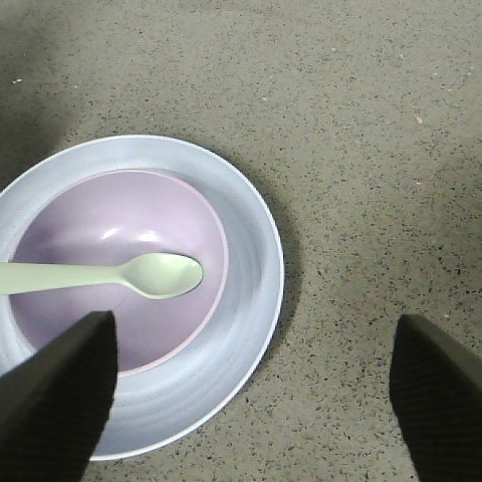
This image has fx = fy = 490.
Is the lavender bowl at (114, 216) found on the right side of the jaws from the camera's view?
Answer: no
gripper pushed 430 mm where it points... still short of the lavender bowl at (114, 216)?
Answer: no
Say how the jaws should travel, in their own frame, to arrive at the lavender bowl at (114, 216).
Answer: 101 mm left, then 51 mm down, then 235 mm forward
